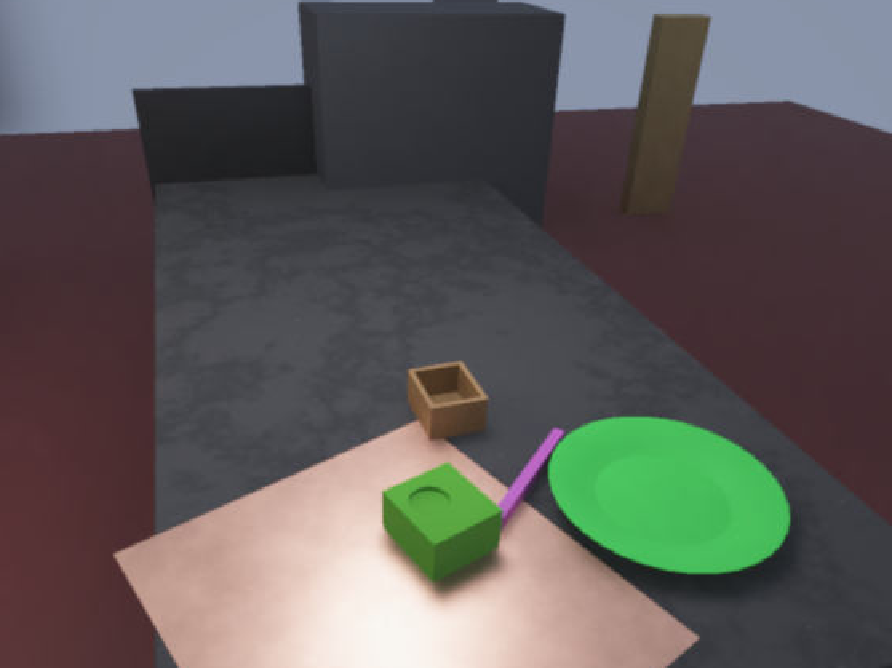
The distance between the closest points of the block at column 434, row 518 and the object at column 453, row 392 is 10 cm.
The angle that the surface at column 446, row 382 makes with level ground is 90°.
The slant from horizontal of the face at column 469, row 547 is 90°.
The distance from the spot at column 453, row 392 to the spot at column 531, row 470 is 19 cm.
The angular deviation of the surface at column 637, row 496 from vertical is 90°.
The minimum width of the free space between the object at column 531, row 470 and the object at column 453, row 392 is 8 cm.
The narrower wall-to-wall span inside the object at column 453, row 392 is 6 cm.
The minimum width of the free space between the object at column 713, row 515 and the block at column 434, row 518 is 8 cm.
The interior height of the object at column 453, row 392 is 4 cm.
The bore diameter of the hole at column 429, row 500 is 4 cm.
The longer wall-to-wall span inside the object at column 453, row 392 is 8 cm.
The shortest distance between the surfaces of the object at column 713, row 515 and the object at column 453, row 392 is 10 cm.
